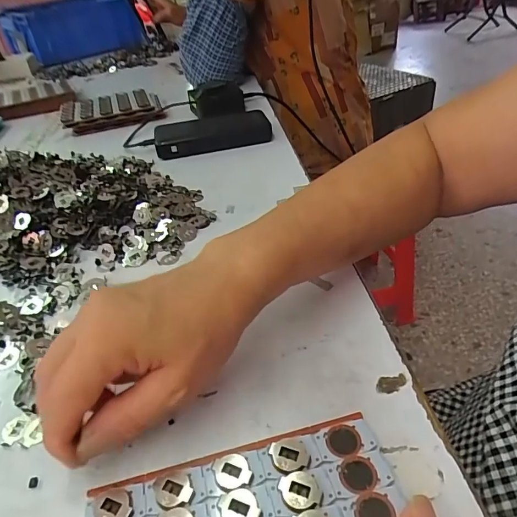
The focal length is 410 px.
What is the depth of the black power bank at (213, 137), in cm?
56.2
